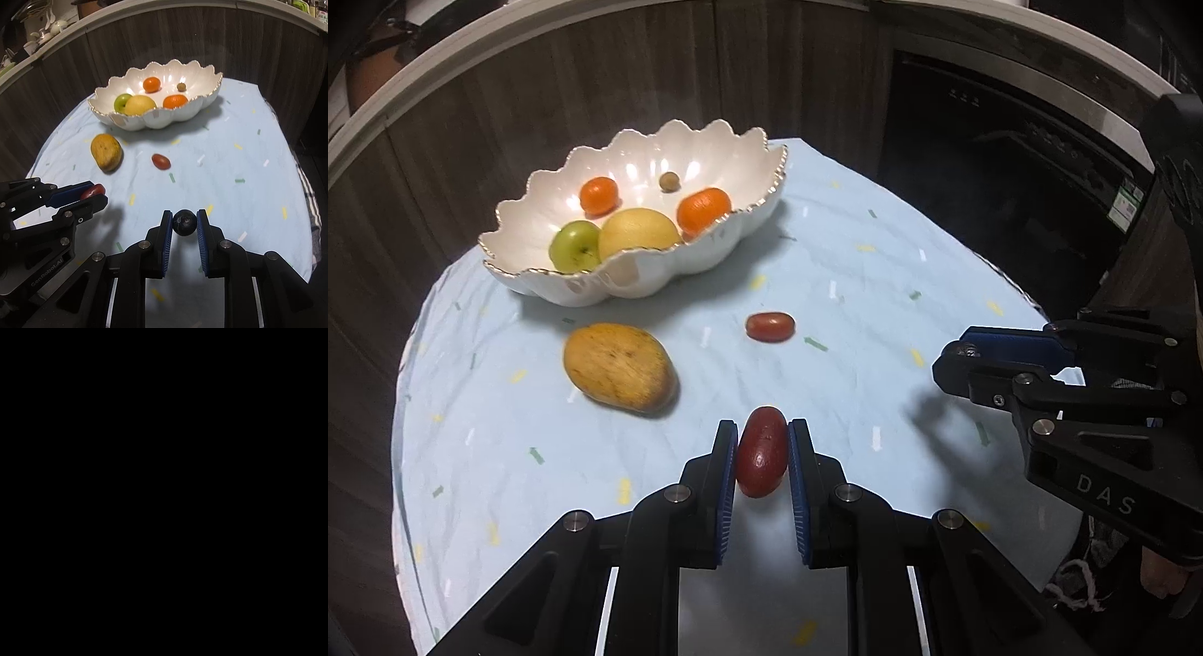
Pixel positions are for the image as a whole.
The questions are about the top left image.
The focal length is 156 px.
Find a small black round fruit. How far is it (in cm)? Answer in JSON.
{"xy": [185, 222], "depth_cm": 10.9}
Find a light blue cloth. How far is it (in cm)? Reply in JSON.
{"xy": [231, 161], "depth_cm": 20.9}
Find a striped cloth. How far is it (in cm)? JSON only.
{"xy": [310, 202], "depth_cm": 16.3}
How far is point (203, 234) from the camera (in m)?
0.089
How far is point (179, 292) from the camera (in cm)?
12.0
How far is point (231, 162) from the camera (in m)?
0.209
